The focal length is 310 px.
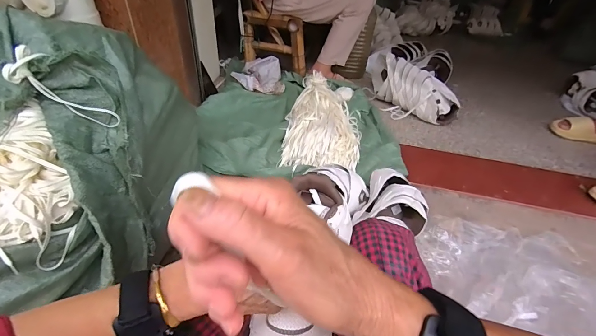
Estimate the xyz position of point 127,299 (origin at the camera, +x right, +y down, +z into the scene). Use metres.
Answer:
(-0.140, 0.108, 0.254)

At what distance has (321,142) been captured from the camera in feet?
3.30

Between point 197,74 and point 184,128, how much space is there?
48.7 cm

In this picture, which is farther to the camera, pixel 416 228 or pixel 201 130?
pixel 201 130

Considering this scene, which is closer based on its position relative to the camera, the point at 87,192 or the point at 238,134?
the point at 87,192

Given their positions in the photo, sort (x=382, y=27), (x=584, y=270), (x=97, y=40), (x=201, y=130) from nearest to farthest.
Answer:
1. (x=97, y=40)
2. (x=584, y=270)
3. (x=201, y=130)
4. (x=382, y=27)

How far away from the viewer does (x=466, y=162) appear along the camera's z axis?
1111 millimetres

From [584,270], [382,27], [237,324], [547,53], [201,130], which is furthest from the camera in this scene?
[547,53]

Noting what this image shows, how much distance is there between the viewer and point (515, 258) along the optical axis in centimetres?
81.9

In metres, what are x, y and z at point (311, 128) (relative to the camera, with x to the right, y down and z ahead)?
(0.047, -0.134, 1.061)

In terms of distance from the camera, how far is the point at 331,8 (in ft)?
4.25

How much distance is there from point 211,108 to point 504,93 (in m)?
1.36

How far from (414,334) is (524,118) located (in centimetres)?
151.6

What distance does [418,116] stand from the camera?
4.172 ft

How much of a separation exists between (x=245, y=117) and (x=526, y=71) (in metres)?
1.58

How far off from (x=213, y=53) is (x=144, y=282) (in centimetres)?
132.2

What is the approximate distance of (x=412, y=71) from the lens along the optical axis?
123.5 cm

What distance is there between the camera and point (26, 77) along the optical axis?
1.692ft

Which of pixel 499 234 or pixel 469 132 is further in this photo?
pixel 469 132

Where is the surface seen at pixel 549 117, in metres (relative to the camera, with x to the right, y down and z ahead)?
(1.085, -0.217, 1.334)

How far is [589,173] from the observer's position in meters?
1.06

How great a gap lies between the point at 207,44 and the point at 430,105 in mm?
981

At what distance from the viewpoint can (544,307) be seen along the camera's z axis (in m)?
0.77
